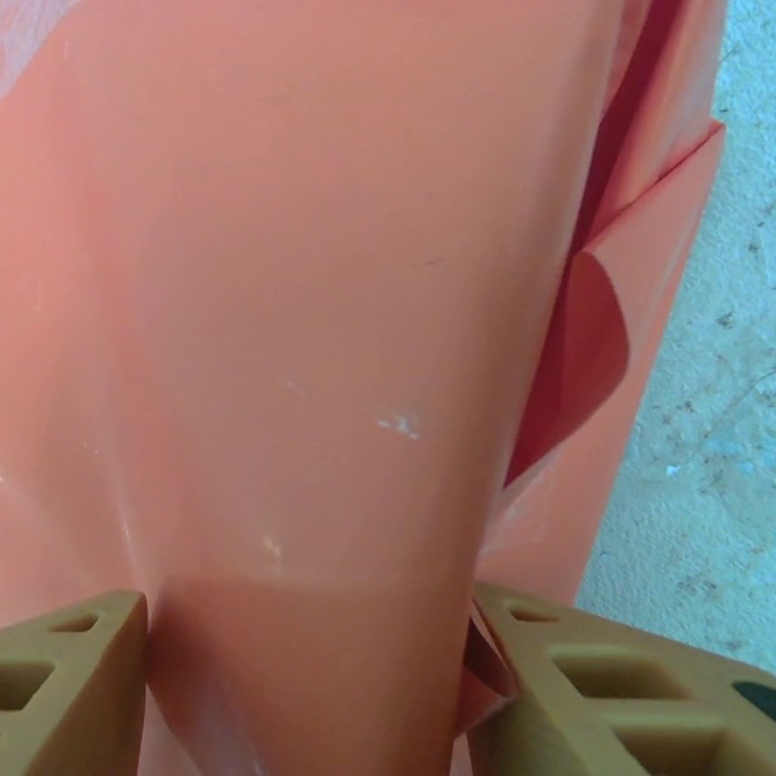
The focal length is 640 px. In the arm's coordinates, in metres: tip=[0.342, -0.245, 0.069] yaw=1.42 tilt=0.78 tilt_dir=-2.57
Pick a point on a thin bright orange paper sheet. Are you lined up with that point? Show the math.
Thin bright orange paper sheet: pixel (180, 299)
Going straight down, the gripper lands at: (308, 622)
Offset right in the image ≈ -0.010 m
Offset up in the image ≈ 0.046 m
Image right, in the arm's axes = (cos(yaw), sin(yaw)) = (cos(1.42), sin(1.42)) = (0.150, 0.989)
Image up, in the arm's axes = (-sin(yaw), cos(yaw)) = (-0.989, 0.150)
Move = offset right · image right + offset up · image up = -0.010 · (0.150, 0.989) + 0.046 · (-0.989, 0.150) = (-0.047, -0.003) m
New position = tip + move = (0.342, -0.245) + (-0.047, -0.003) = (0.295, -0.248) m
Distance to move = √((-0.047)² + (-0.003)²) = 0.047 m
Lined up (within 0.02 m)? 0.047 ≥ 0.02, so no
